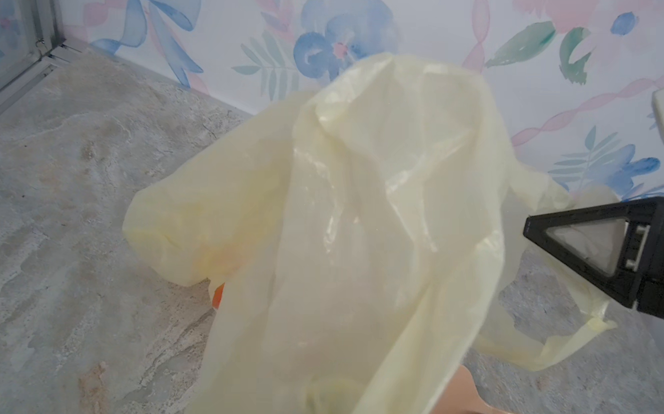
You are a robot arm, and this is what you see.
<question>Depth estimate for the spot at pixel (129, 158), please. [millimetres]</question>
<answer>~388 mm.</answer>
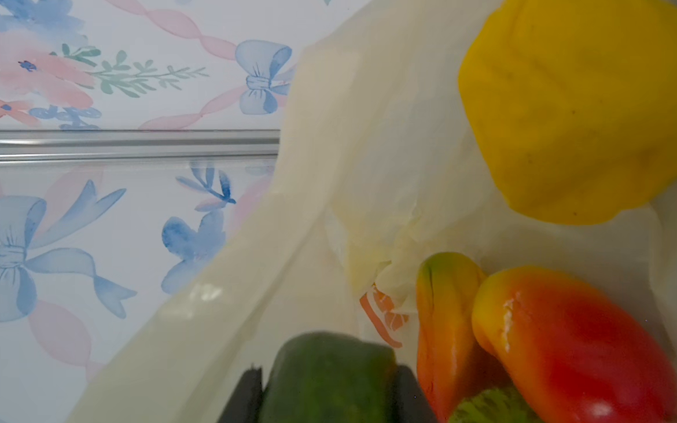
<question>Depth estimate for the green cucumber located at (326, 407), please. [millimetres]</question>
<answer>~78 mm.</answer>
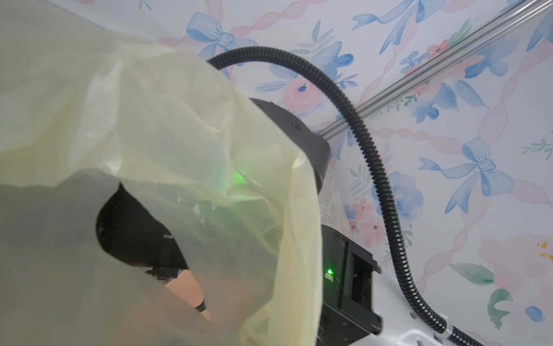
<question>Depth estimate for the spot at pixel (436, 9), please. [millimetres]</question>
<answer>~573 mm.</answer>
